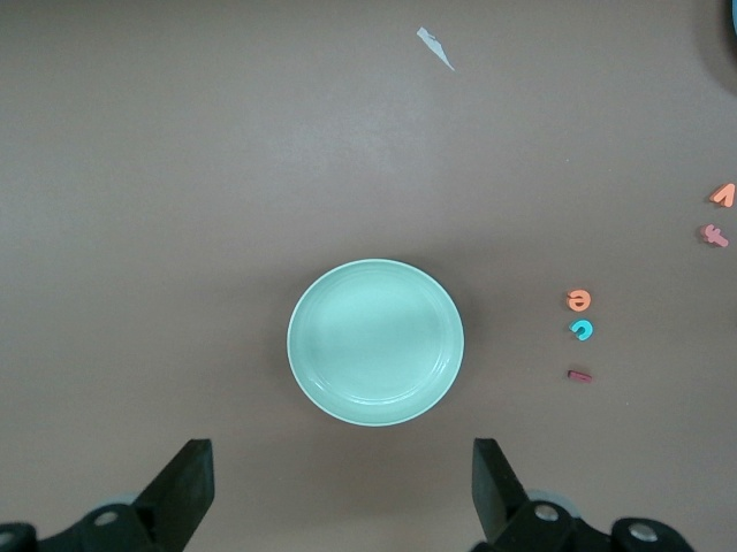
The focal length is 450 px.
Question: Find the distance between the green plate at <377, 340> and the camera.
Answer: 52 cm.

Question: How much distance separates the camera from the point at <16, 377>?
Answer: 53 cm.

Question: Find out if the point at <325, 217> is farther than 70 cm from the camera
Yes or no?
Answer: No.

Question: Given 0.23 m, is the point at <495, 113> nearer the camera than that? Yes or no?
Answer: No.

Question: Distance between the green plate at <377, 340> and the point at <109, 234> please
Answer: 32 cm.

